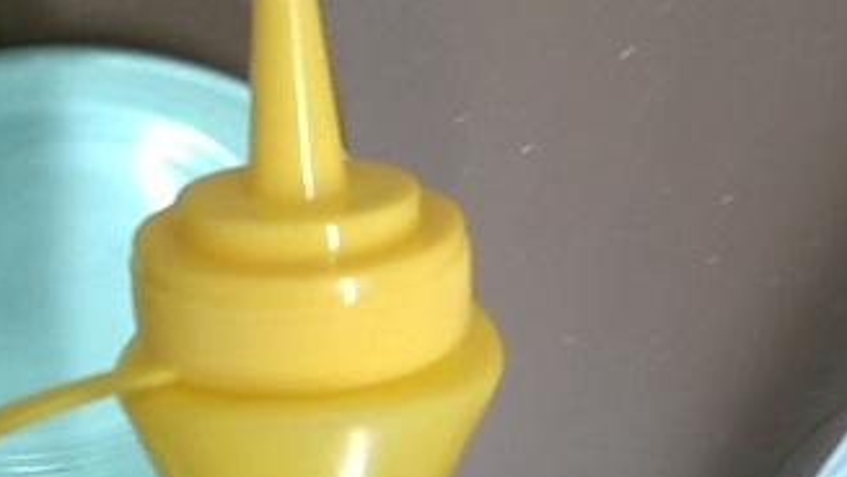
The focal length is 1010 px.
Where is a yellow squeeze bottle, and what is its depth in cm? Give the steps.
Pixel: (317, 346)
Endpoints: (150, 454), (497, 340)
Apparent size = √((497 - 150)² + (454 - 340)²) = 365 px
Physical size ≈ 4.0 cm
Distance from the camera = focal length × physical size / apparent size = 1010 × 4.0 / 365 = 11.1 cm
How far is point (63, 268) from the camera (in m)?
0.303
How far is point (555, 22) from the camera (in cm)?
31.8
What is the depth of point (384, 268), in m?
0.102
